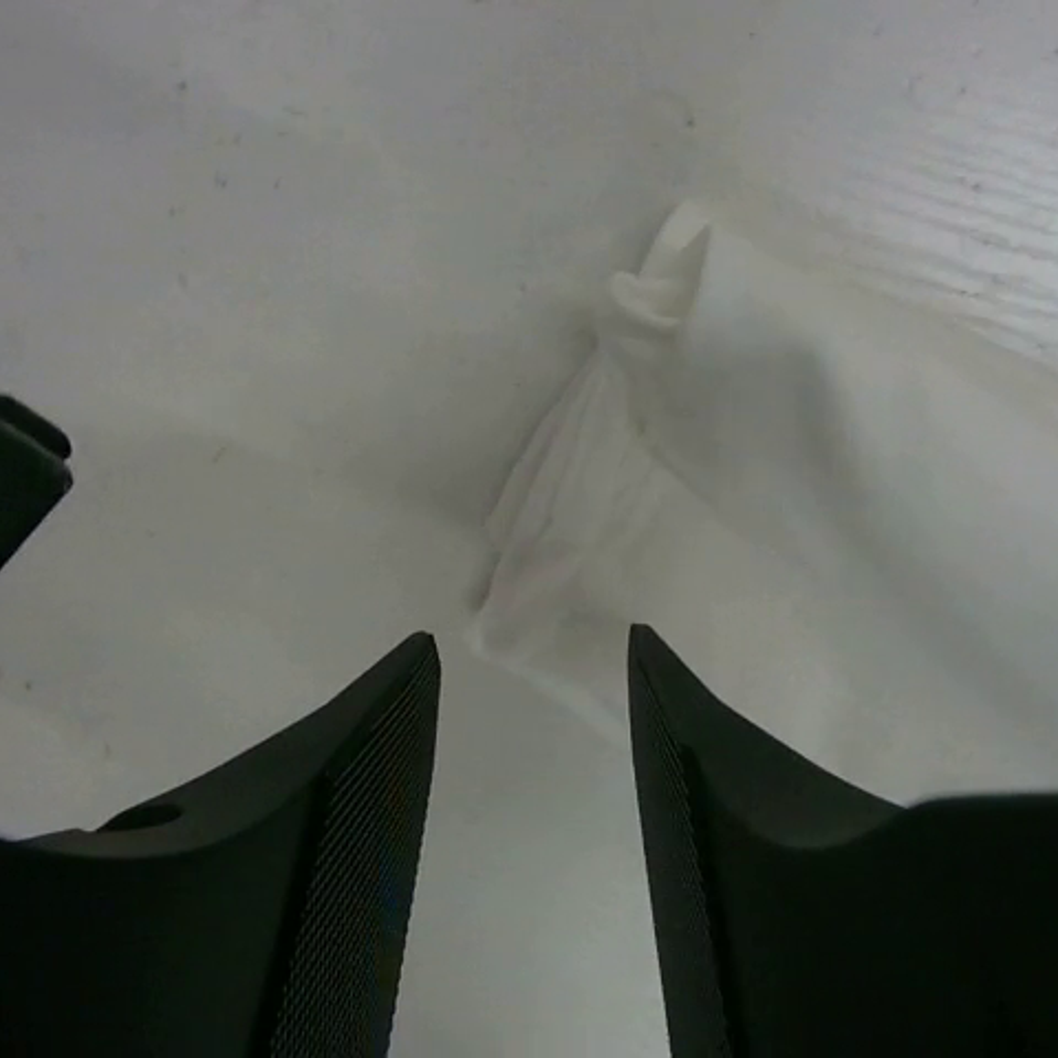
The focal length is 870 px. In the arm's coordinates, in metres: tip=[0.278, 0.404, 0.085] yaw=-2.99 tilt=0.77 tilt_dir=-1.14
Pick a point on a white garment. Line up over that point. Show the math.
White garment: at (931, 556)
Spot straight below the gripper: (606, 582)
Offset right in the image ≈ 0.072 m
Offset up in the image ≈ 0.008 m
Image right, in the arm's axes = (cos(yaw), sin(yaw)) = (cos(-2.99), sin(-2.99)) = (-0.989, -0.151)
Image up, in the arm's axes = (-sin(yaw), cos(yaw)) = (0.151, -0.989)
Move = offset right × image right + offset up × image up = 0.072 × (-0.989, -0.151) + 0.008 × (0.151, -0.989) = (-0.070, -0.019) m
Goal = tip + move = (0.278, 0.404) + (-0.070, -0.019) = (0.208, 0.385) m
Distance to move = √((-0.070)² + (-0.019)²) = 0.073 m
Lined up before the move (within 0.02 m)? 0.073 ≥ 0.02, so no
